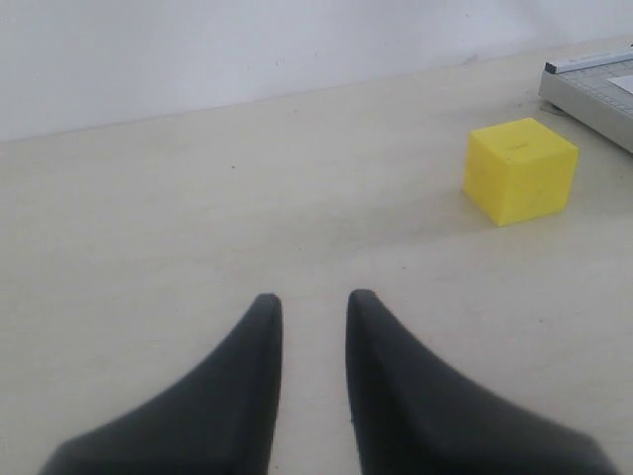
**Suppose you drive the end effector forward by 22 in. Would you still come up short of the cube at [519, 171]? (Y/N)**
N

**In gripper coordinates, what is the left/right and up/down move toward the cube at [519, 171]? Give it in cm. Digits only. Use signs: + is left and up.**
[-15.6, -2.9]

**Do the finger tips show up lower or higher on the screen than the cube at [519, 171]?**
lower

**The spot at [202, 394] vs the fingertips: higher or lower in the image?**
lower

